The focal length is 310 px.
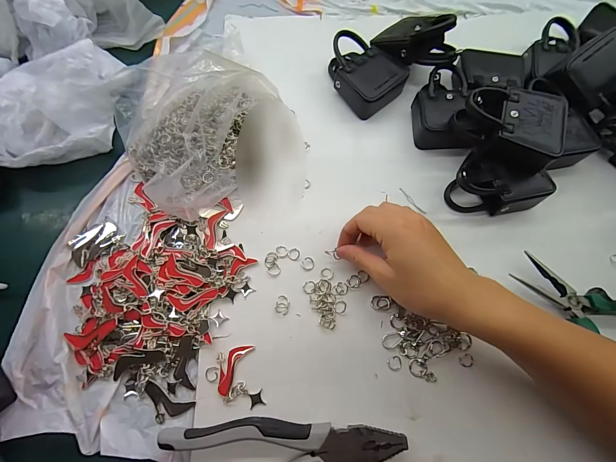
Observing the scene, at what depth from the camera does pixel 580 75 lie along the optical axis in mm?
334

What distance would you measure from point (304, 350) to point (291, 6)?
1.566 ft

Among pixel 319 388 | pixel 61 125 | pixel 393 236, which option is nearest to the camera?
pixel 393 236

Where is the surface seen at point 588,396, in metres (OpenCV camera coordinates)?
(0.200, 0.118, 0.219)

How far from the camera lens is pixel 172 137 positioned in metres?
0.336

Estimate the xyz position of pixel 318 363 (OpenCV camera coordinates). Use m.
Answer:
(0.010, 0.122, 0.283)

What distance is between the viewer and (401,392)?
0.274 metres

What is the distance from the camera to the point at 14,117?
12.77 inches

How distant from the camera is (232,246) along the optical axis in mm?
317

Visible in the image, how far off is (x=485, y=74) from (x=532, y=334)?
30.3cm

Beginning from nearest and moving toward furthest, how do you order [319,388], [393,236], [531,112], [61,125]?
[393,236], [319,388], [531,112], [61,125]

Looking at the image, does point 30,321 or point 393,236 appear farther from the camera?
point 30,321

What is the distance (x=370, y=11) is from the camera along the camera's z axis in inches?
17.79

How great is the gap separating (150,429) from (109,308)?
114 millimetres

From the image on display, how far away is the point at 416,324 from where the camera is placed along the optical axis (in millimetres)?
292

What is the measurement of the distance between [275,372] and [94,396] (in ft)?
0.520

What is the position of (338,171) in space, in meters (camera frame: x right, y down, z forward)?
(0.035, -0.069, 0.357)

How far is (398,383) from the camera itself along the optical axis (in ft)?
0.909

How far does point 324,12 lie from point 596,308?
1.611 feet

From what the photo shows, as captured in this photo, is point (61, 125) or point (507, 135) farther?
point (61, 125)

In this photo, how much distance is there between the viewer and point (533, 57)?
15.17 inches

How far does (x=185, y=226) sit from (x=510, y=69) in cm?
43.2

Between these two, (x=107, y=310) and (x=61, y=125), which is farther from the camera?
(x=61, y=125)
